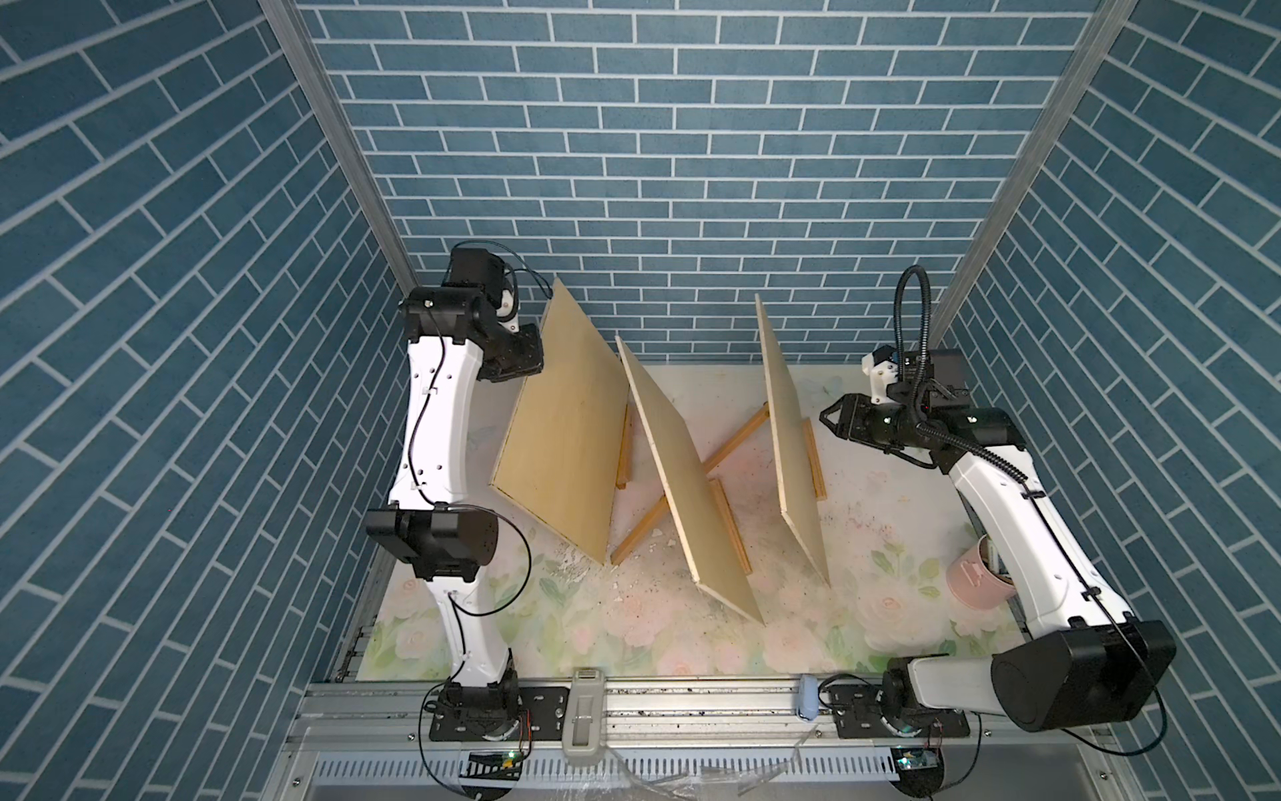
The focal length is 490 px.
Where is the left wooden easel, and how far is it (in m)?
(624, 468), 0.967 m
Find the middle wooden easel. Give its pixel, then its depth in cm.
(627, 471), 96.3 cm
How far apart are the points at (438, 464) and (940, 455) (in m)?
0.54
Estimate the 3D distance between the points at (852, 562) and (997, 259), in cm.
66.9
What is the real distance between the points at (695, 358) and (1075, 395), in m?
0.76
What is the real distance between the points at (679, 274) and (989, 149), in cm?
60.4
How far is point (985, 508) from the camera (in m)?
0.50
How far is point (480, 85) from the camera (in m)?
0.79
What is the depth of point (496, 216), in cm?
96.4
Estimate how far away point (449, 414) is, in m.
0.50
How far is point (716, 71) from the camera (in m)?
0.77
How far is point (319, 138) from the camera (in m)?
0.81
